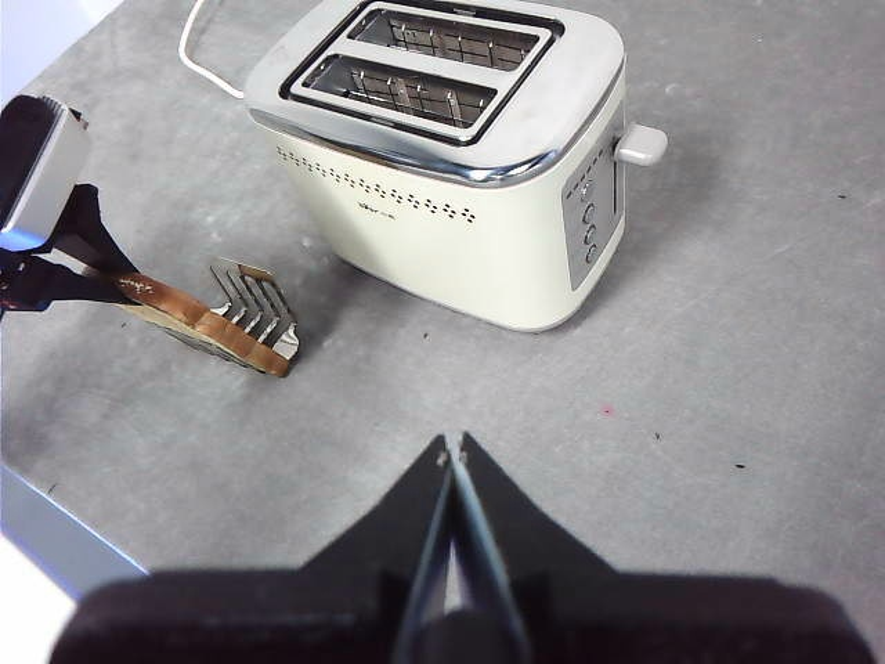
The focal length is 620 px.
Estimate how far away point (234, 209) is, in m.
0.639
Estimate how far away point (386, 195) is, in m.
0.399
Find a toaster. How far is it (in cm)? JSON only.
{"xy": [443, 208], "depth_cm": 37.6}
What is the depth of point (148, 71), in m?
0.816
